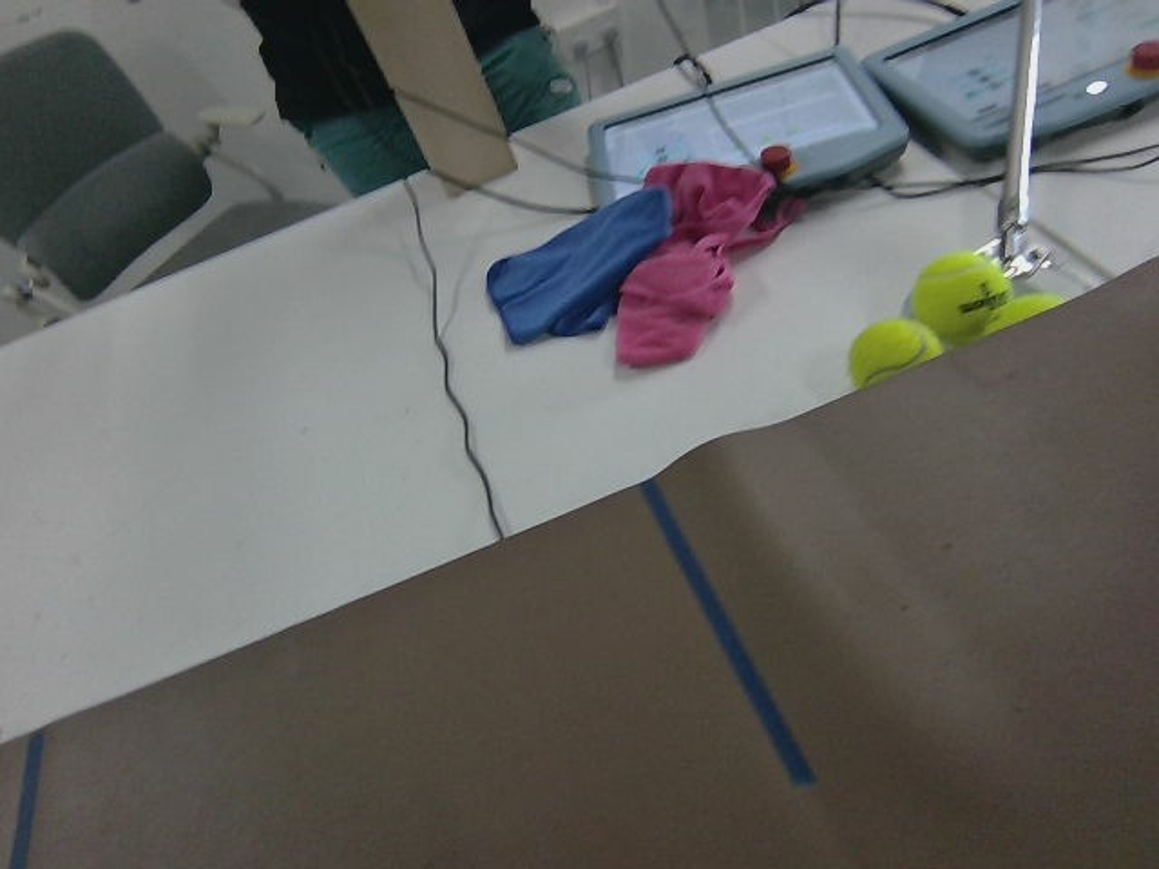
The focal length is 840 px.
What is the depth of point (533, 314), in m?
0.779
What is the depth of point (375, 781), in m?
0.410
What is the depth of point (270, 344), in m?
0.925
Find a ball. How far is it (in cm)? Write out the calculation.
Location: (895, 344)
Edge pixels: (850, 364), (929, 329)
Size in pixels = √((929 - 850)² + (364 - 329)²) = 86 px
Physical size ≈ 5.6 cm
Depth = focal length · physical size / size in pixels = 840 · 5.6 / 86 = 54.7 cm
